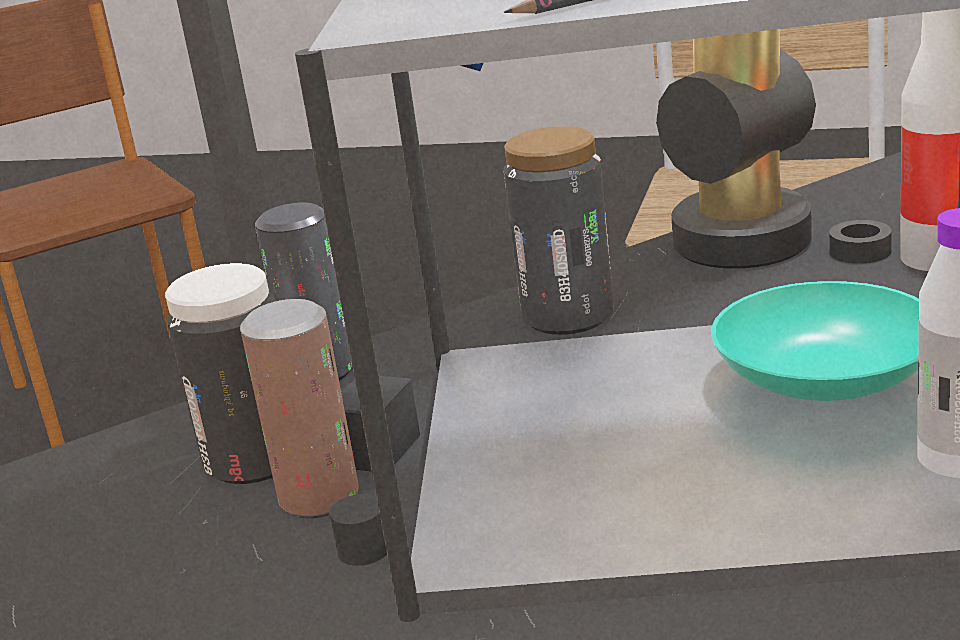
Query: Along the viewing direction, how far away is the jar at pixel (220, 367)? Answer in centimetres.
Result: 86.6
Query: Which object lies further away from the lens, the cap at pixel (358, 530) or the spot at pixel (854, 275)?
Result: spot at pixel (854, 275)
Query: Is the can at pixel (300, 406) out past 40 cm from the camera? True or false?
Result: True
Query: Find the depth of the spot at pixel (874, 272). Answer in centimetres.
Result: 109.2
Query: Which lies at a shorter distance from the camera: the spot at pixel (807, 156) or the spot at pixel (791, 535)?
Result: spot at pixel (791, 535)
